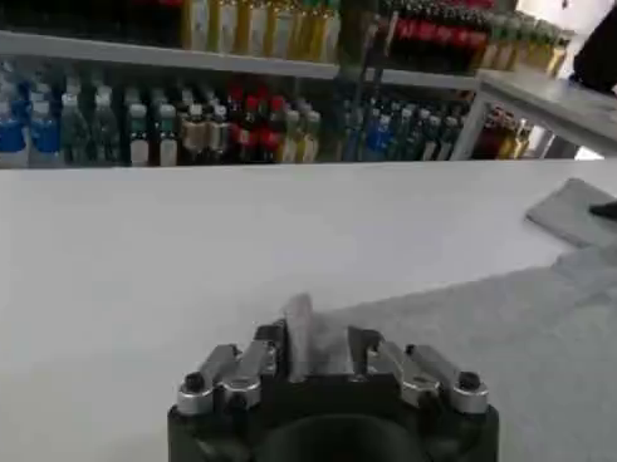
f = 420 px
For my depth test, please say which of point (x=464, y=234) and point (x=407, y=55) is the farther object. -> point (x=407, y=55)
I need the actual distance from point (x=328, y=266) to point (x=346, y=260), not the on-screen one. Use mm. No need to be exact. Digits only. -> 17
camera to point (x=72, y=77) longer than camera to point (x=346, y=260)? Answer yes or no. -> Yes
